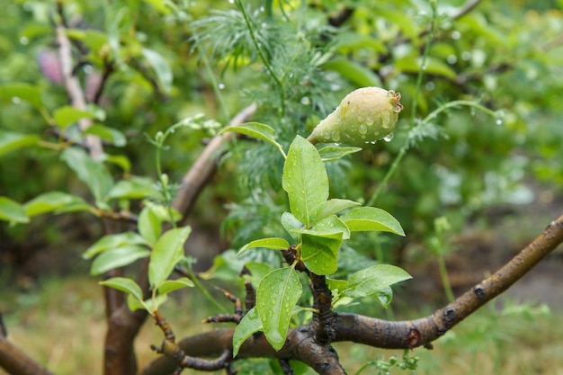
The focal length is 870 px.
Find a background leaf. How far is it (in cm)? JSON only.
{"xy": [113, 243], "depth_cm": 68.1}
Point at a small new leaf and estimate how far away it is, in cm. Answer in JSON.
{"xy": [305, 181], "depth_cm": 44.9}
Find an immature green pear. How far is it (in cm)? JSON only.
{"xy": [360, 118], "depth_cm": 44.3}
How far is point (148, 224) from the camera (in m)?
0.646
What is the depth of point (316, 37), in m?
0.613
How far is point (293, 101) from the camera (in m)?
0.586
